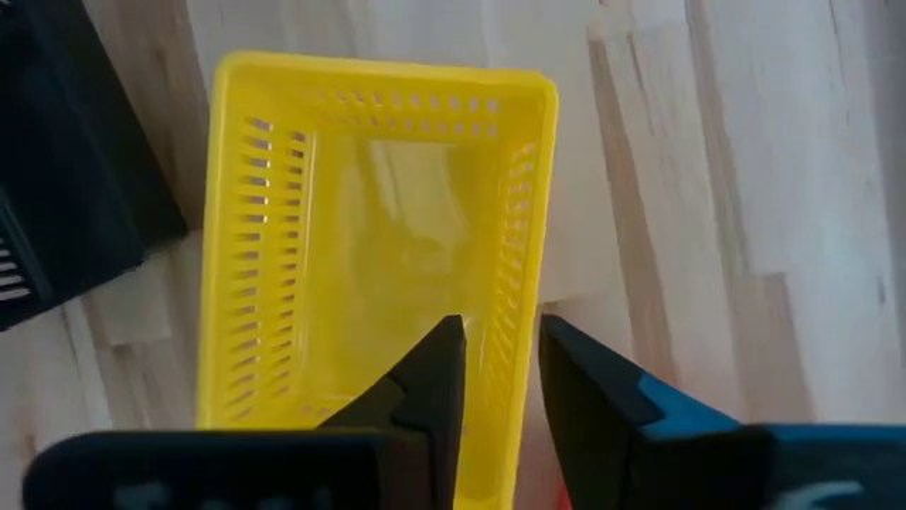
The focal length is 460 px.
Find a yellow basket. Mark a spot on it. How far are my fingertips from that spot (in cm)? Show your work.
Where the fingertips would meet: pixel (505, 335), depth ≈ 10.9 cm
Yellow basket: pixel (378, 157), depth ≈ 20.9 cm
Forward = object depth − fingertip depth = 20.9 − 10.9 = 10.0 cm
Right of the fingertips ≈ -4.8 cm
Down from the fingertips ≈ -6.4 cm
Total distance = √(forward² + right² + down²) = √(10.0² + (-4.8)² + (-6.4)²) = 12.8 cm
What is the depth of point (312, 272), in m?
0.217
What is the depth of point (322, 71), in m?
0.147
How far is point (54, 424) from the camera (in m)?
0.236
